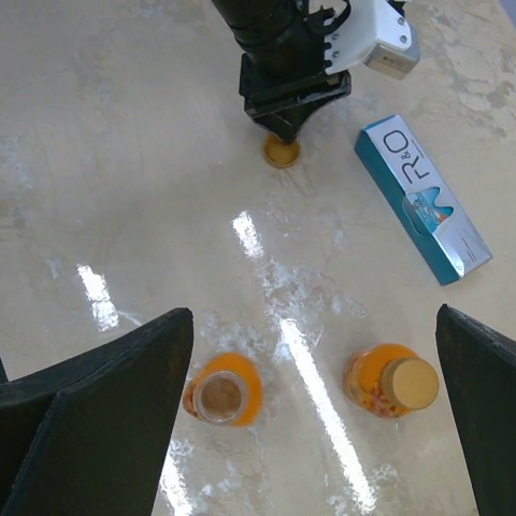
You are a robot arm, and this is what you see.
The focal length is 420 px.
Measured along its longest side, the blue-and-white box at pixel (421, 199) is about 18.7 centimeters.
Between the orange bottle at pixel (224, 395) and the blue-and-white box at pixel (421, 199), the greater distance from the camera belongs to the blue-and-white box.
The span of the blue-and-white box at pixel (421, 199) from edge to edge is 6.0 centimeters.
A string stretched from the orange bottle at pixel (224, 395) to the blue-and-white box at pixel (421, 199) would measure 27.7 centimeters.
